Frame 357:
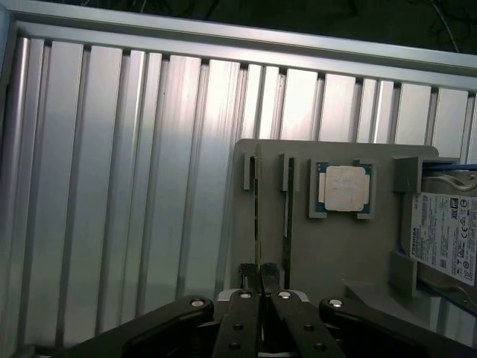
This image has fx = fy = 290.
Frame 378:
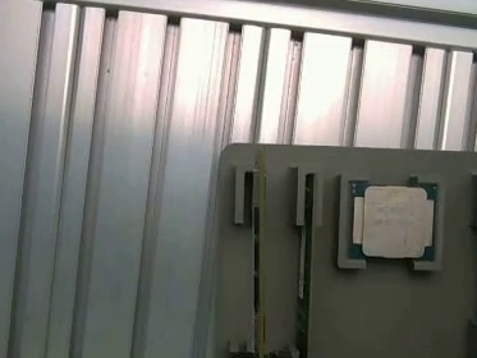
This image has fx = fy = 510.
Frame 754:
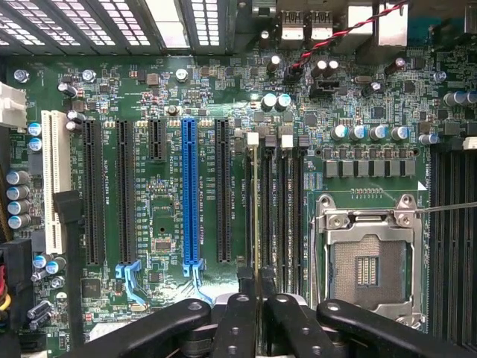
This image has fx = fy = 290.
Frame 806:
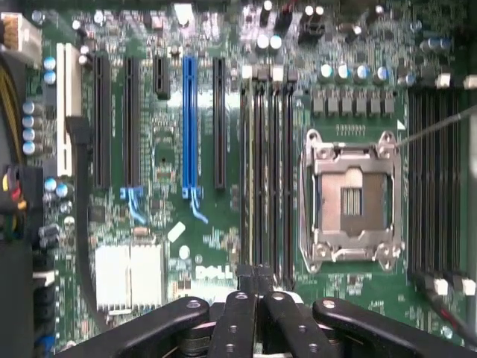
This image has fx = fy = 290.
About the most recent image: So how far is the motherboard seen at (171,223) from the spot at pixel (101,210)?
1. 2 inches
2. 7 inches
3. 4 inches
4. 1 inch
1. 2 inches
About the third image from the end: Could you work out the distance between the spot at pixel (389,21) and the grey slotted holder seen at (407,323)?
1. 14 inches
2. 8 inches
2. 8 inches
